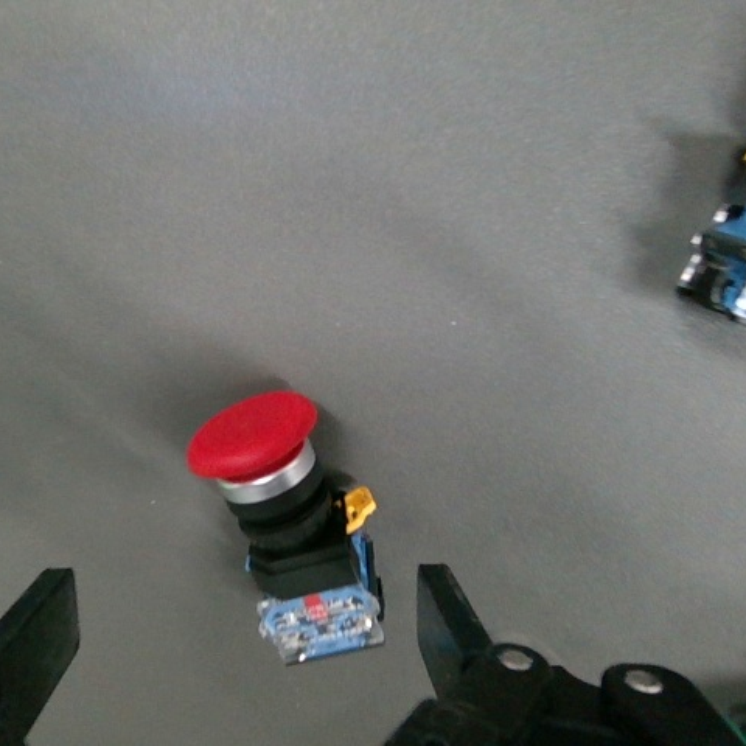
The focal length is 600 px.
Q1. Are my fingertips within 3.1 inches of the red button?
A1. Yes

